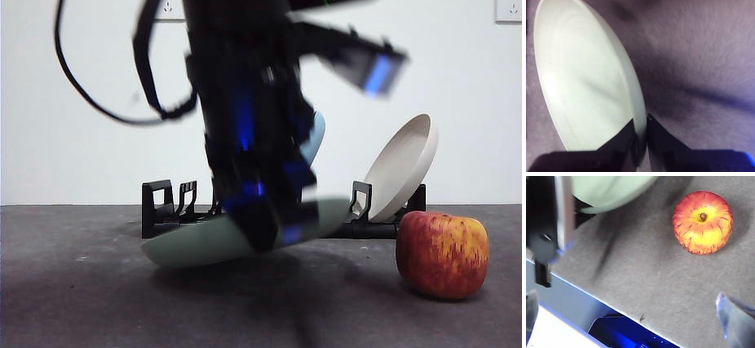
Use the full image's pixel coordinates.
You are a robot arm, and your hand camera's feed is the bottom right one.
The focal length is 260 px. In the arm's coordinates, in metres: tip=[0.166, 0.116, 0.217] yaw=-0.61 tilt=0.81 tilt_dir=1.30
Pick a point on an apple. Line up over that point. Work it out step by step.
Apple: at (702, 223)
Spot straight below the gripper: (685, 332)
Gap right in the picture ≈ 0.036 m
Gap up in the picture ≈ 0.109 m
Picture right, in the arm's axes = (cos(yaw), sin(yaw)) = (cos(-0.61), sin(-0.61)) = (0.820, -0.573)
Picture up, in the arm's axes = (-sin(yaw), cos(yaw)) = (0.573, 0.820)
Move = gap right * picture right + gap up * picture up = 0.036 * (0.820, -0.573) + 0.109 * (0.573, 0.820) = (0.092, 0.069) m
Target = tip + move = (0.166, 0.116) + (0.092, 0.069) = (0.258, 0.185) m
Length of the move = sqrt(0.092^2 + 0.069^2) = 0.115 m
Lined up already (within 0.02 m)? 0.115 >= 0.02, so no
